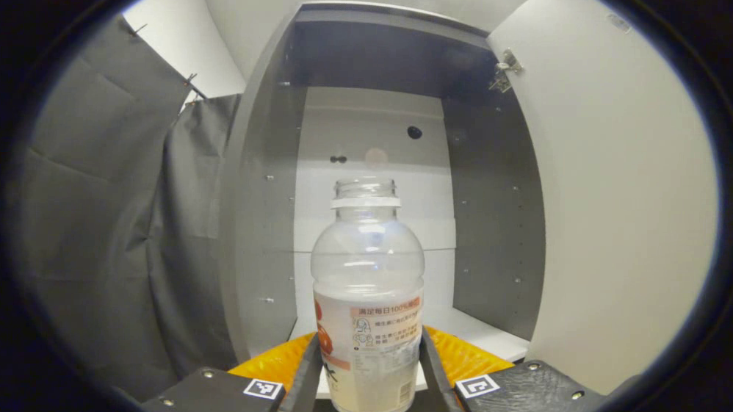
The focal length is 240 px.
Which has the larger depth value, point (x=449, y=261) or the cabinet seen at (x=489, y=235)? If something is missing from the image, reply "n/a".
It would be point (x=449, y=261).
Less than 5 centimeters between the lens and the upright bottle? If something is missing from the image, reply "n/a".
no
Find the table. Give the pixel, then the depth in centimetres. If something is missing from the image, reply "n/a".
n/a
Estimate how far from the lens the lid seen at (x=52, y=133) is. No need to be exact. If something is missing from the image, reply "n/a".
n/a
